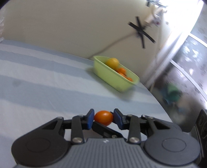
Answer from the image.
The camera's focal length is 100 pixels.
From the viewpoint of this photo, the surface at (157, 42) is 50.2 centimetres away.
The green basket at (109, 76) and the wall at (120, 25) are 26.4 centimetres apart.
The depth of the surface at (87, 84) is 24.4 centimetres.
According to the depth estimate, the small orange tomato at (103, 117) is 13.1 centimetres from the camera.
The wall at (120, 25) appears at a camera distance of 36.5 centimetres.
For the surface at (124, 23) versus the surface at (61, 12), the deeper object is the surface at (124, 23).
